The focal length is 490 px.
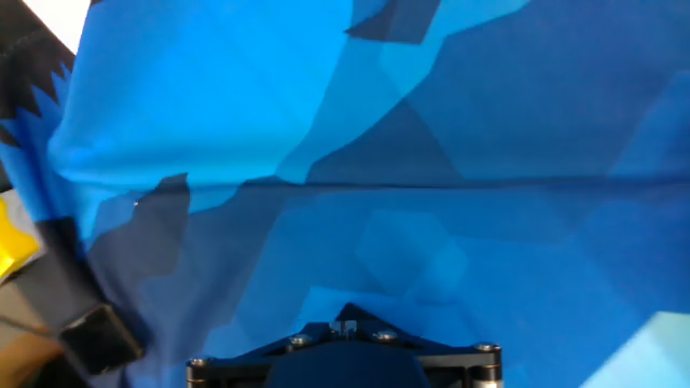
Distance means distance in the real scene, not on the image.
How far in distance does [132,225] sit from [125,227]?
0.033 ft

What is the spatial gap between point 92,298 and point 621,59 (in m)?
0.55

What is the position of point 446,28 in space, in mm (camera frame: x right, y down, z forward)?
(60, -107, 303)

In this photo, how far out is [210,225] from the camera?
44.8 centimetres

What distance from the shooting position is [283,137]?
374 millimetres

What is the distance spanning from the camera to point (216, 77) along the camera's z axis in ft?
1.26

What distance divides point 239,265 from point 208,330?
100 mm

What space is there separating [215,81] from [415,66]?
0.540 feet

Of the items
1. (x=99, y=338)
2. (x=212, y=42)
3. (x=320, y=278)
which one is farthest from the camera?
(x=99, y=338)

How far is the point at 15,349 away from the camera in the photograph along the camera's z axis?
0.85 m

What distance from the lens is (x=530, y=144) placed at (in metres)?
0.30

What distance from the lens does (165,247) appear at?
484 mm

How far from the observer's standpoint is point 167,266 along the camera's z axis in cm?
49.2

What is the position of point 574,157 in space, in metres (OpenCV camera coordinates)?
(0.137, -0.026, 0.297)

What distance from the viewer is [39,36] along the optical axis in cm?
44.1

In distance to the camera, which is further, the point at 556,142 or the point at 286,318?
the point at 286,318

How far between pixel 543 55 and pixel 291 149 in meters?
0.18

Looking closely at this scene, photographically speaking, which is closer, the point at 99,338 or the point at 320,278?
the point at 320,278

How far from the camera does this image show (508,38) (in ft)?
0.95

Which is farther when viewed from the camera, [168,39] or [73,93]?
[73,93]

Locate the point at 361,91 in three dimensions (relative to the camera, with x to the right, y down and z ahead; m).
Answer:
(0.009, -0.077, 0.339)

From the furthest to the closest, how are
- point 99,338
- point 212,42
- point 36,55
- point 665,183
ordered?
point 99,338 > point 36,55 > point 212,42 > point 665,183

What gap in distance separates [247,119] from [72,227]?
0.896ft
